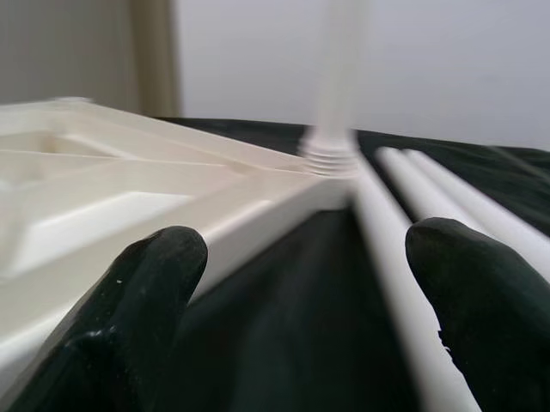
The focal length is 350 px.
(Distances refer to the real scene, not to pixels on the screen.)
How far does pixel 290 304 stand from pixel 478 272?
0.451ft

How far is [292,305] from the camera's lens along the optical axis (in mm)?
195

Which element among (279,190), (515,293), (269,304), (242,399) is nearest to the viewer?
(515,293)

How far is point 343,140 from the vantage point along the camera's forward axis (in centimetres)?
28.9

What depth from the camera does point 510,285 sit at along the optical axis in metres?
0.06

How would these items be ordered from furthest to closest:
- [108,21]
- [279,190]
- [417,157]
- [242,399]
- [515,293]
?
[108,21], [417,157], [279,190], [242,399], [515,293]

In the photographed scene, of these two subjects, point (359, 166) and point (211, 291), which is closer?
point (211, 291)

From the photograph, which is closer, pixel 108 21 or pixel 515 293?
pixel 515 293

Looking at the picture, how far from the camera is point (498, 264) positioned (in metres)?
0.07

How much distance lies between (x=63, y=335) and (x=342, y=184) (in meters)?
0.26

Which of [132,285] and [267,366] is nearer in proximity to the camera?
[132,285]

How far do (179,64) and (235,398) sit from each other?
1.856 ft

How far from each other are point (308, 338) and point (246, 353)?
3.2 cm

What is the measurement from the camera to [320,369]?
0.510 ft

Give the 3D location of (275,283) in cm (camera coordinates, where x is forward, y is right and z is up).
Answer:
(21.2, 0.0, -5.1)

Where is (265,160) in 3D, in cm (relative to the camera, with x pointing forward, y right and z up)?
(29.5, -0.9, 3.4)

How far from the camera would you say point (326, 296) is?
202mm

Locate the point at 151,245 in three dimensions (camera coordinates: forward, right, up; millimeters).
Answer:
(79, -28, -10)

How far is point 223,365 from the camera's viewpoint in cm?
15.6

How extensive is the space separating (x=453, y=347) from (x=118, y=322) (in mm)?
73

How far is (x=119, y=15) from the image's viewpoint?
82.2 centimetres

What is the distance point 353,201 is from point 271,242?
0.287 ft

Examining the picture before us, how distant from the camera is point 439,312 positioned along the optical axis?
0.282 feet
